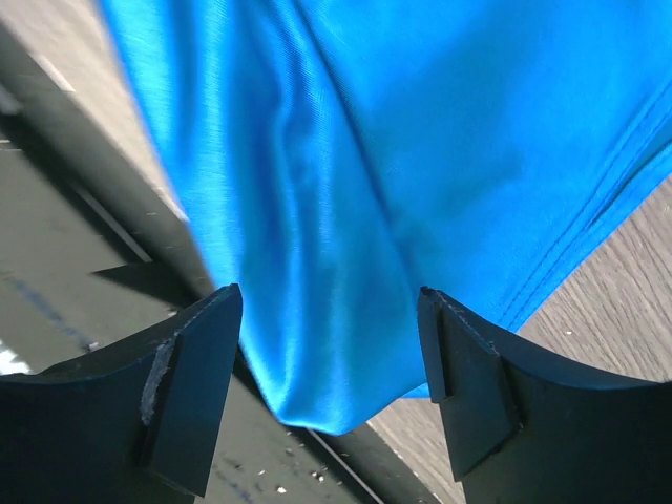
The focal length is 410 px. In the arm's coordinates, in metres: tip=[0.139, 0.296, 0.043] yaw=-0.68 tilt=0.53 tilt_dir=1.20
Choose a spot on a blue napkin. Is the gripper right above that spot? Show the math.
Blue napkin: pixel (360, 151)
Spot straight below the gripper: (339, 278)
Offset right in the image ≈ 0.007 m
Offset up in the image ≈ 0.049 m
Image right, in the arm's axes = (cos(yaw), sin(yaw)) = (cos(-0.68), sin(-0.68)) = (0.778, -0.629)
Image up, in the arm's axes = (-sin(yaw), cos(yaw)) = (0.629, 0.778)
Move = offset right × image right + offset up × image up = 0.007 × (0.778, -0.629) + 0.049 × (0.629, 0.778) = (0.036, 0.034) m
New position = tip + move = (0.139, 0.296) + (0.036, 0.034) = (0.175, 0.330) m
Length of the move = √(0.036² + 0.034²) = 0.050 m
Lined up (within 0.02 m)? 0.050 ≥ 0.02, so no
